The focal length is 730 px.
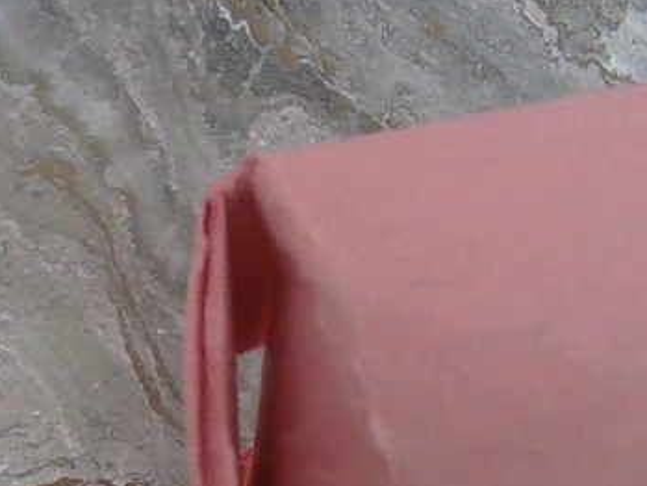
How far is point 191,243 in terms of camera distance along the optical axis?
200 millimetres

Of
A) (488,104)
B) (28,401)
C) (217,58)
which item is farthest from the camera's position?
(488,104)

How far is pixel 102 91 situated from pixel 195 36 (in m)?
0.03

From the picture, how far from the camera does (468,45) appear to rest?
26.8 cm

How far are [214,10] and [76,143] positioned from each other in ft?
0.18

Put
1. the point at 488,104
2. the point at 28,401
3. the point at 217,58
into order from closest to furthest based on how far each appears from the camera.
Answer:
the point at 28,401 < the point at 217,58 < the point at 488,104

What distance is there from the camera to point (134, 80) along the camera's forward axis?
0.625 feet

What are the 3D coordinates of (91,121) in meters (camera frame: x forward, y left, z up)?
(0.183, 0.059, 0.031)

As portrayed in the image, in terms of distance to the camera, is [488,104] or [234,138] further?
[488,104]

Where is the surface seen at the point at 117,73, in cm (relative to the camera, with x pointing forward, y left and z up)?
(18.8, 5.3, 4.4)

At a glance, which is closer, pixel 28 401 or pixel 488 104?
pixel 28 401

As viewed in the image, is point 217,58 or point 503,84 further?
point 503,84

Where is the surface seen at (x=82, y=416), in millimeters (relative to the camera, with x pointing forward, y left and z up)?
(180, 63, -45)

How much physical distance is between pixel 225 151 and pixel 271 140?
0.054ft

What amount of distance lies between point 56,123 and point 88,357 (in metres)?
0.06

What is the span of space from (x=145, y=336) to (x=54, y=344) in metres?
0.03

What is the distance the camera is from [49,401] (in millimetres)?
175

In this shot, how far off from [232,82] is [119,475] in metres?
0.11

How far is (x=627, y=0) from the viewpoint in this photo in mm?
326

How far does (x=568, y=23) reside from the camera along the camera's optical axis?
0.30 m

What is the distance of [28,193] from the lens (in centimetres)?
17.3

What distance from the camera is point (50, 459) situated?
0.573ft

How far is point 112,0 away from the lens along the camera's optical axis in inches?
7.37
